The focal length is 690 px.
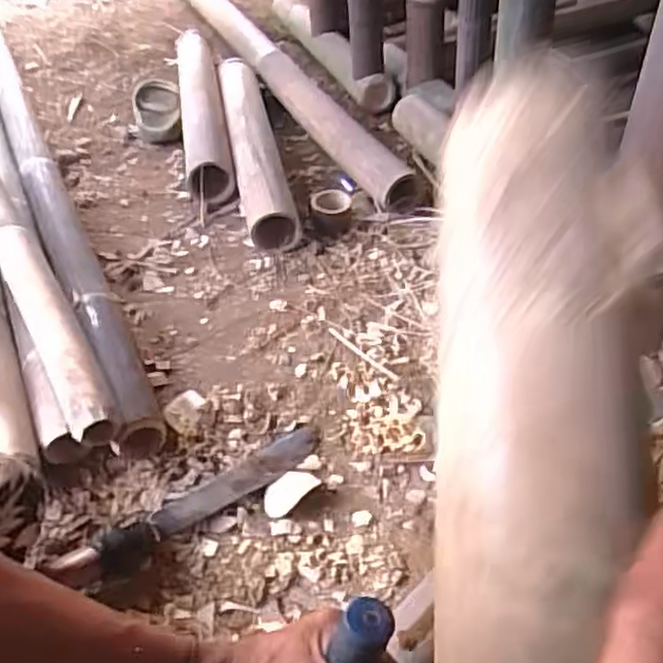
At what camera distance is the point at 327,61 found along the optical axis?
1451mm

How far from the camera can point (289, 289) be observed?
985 mm

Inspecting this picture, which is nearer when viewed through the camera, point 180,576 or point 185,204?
point 180,576

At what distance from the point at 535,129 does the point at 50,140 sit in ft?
4.285

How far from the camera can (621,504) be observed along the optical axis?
19.1cm

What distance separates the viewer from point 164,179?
1245 mm

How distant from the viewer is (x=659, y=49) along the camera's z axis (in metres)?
0.655

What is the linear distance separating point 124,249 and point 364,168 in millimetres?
413

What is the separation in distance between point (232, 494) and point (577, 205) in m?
0.583

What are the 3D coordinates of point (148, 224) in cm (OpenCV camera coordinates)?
(-30.1, -17.6, 113.2)

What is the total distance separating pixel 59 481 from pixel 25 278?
271 mm

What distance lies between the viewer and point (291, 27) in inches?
65.82

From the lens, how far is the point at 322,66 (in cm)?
148.3

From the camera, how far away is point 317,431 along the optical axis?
31.29 inches

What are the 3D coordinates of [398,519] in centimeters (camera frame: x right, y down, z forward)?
(7.0, 19.4, 71.1)

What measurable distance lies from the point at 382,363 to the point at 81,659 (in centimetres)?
56.4

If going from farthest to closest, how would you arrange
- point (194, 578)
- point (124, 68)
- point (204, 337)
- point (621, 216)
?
point (124, 68), point (204, 337), point (194, 578), point (621, 216)

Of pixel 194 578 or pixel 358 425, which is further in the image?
pixel 358 425

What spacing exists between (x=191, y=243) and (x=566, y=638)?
3.206 ft

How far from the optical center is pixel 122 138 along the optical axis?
1349mm

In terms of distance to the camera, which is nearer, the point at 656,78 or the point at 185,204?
the point at 656,78

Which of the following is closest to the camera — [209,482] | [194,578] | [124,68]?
[194,578]

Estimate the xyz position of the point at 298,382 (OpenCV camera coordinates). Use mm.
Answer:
(-41, 63, 847)
